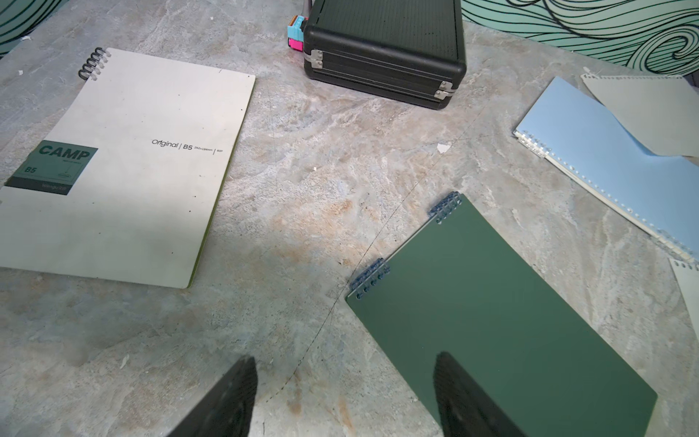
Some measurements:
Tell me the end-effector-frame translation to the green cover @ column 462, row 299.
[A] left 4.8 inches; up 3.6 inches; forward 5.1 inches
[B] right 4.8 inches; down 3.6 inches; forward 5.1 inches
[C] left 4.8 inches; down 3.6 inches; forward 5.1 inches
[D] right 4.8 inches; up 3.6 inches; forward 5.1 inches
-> B
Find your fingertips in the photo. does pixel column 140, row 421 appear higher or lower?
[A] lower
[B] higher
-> A
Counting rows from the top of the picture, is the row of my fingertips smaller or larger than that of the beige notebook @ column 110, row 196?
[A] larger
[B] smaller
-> A
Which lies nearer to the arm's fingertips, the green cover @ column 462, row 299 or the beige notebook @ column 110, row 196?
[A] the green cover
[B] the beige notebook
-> A
